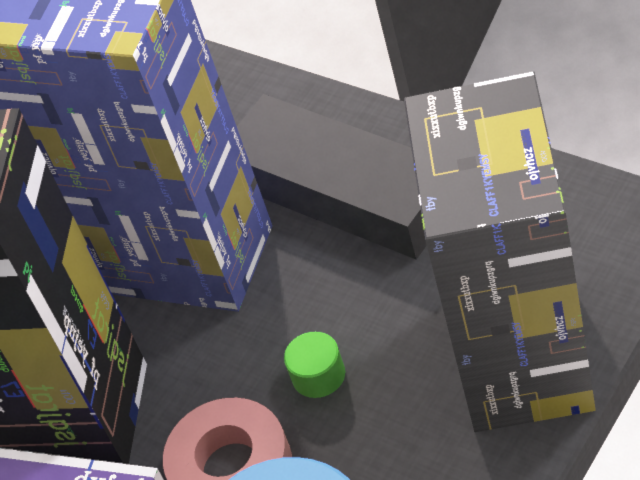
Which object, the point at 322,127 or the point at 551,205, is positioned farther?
the point at 322,127

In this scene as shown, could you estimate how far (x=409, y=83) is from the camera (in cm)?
183.8

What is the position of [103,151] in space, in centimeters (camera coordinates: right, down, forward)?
(-11.4, -4.7, 91.7)

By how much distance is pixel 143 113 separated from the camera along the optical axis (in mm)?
879

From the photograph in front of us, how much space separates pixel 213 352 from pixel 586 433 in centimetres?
21.9

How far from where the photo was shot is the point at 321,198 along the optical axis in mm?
1015

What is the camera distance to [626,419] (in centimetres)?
168.1

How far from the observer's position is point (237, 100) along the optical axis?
3.654 feet

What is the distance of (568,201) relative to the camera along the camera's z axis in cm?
100.8

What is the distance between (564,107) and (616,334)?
1.025 meters

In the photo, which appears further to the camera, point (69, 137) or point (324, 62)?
point (324, 62)

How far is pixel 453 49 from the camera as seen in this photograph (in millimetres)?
1943

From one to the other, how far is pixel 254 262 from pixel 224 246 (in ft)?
0.159

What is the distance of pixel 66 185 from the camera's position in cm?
95.4

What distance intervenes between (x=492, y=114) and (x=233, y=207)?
202 millimetres

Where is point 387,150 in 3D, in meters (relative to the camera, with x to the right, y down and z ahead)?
(0.040, -0.052, 1.019)

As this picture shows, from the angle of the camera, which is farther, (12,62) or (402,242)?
(402,242)
